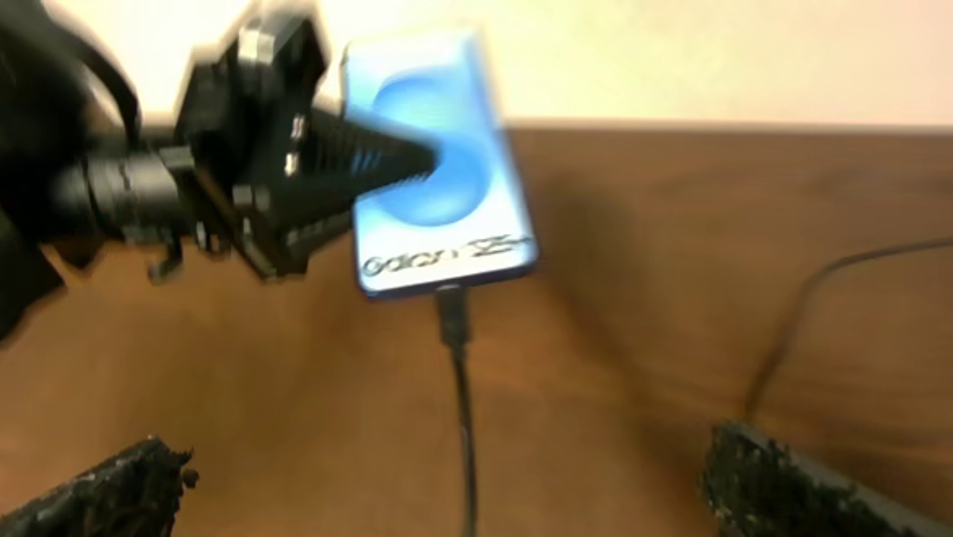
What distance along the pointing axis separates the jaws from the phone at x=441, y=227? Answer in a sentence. The forward offset of the phone from the gripper's fingertips along the approach axis is 0.152 meters.
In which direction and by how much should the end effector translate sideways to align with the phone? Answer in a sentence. The off-center distance of the phone from the gripper centerline is 0.005 meters to the right.
